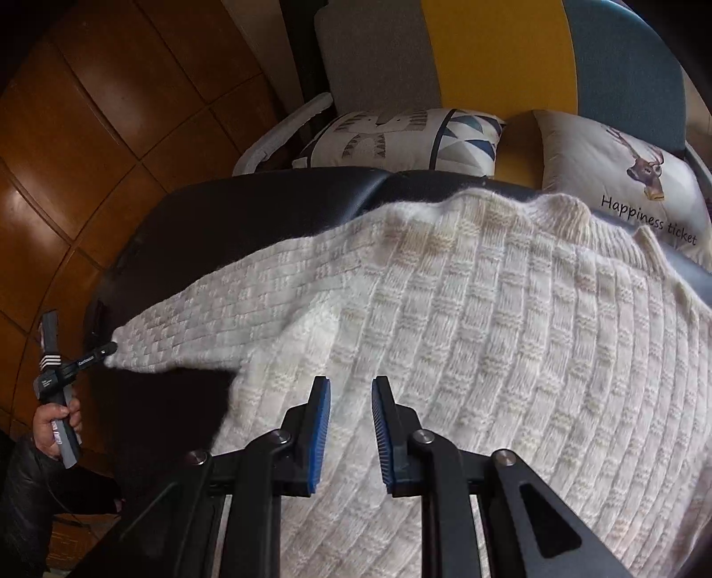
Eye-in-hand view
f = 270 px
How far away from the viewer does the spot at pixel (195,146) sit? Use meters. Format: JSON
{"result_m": 0.852}
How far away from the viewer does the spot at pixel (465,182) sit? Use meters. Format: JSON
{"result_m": 0.255}
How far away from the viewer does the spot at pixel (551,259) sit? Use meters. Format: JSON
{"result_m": 0.164}
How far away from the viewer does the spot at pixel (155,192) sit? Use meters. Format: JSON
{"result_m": 0.790}
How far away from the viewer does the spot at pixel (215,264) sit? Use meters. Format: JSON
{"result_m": 0.333}
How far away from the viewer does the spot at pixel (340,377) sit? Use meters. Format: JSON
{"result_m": 0.174}
